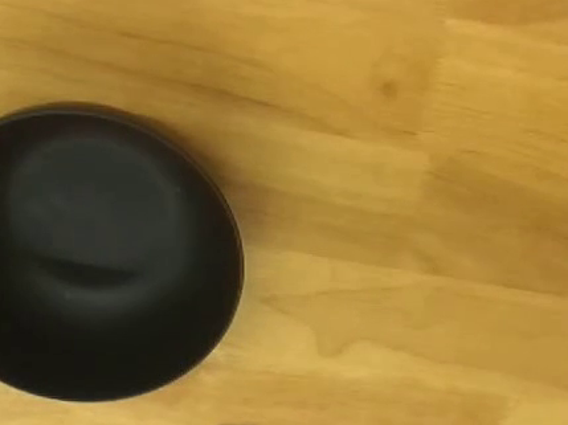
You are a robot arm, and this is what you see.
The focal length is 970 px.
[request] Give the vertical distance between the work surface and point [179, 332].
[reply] It's 1.7 inches up.
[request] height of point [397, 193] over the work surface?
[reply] It's 0.0 inches up.
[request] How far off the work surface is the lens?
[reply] The camera is at 20.7 inches.
